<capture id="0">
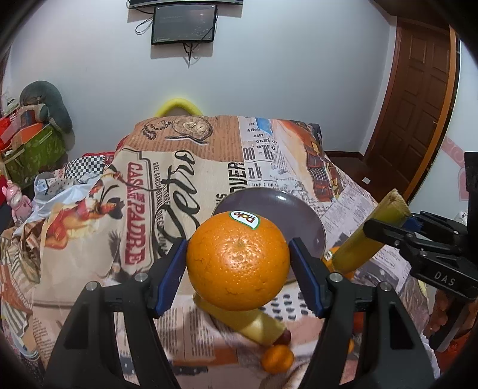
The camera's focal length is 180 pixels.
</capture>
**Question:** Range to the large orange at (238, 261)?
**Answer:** Roughly 8.8 cm

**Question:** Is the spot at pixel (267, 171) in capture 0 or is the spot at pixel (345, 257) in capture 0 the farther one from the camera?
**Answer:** The spot at pixel (267, 171) in capture 0

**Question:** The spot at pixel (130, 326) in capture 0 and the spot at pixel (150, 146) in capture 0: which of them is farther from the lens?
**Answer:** The spot at pixel (150, 146) in capture 0

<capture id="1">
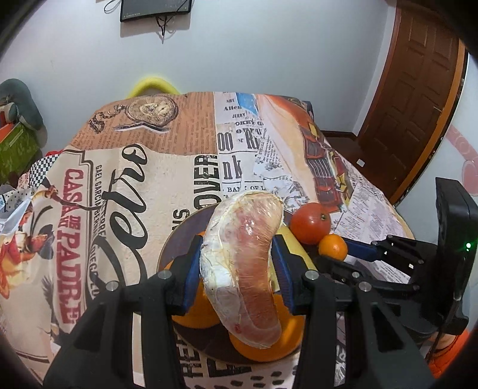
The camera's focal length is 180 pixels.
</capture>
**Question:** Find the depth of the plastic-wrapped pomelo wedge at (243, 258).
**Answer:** Roughly 10.0 cm

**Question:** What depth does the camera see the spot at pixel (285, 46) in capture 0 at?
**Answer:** Roughly 101.0 cm

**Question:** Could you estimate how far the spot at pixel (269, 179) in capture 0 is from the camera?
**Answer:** Roughly 43.6 cm

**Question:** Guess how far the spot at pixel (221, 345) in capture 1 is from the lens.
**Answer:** Roughly 12.3 cm

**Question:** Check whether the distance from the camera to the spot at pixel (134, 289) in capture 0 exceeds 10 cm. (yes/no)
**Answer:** No

